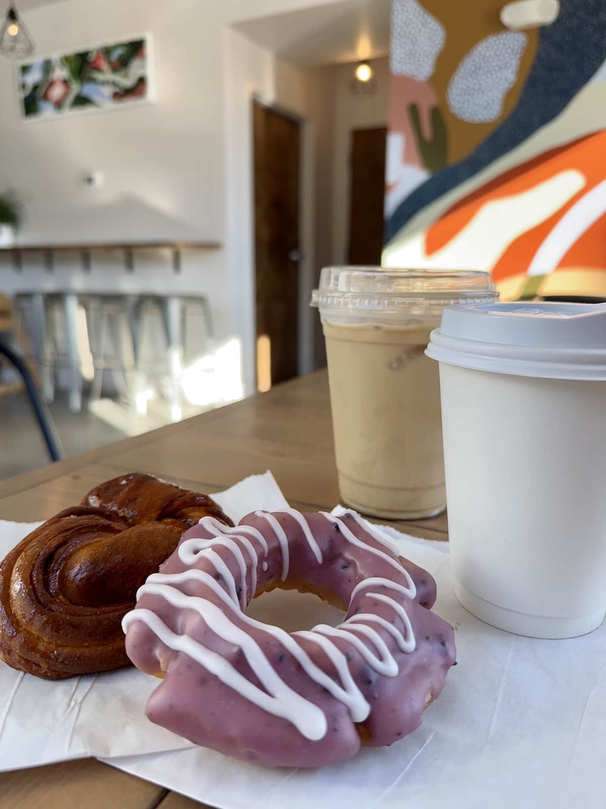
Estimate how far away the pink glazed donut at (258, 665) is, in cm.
28.6
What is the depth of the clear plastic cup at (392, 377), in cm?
56.8
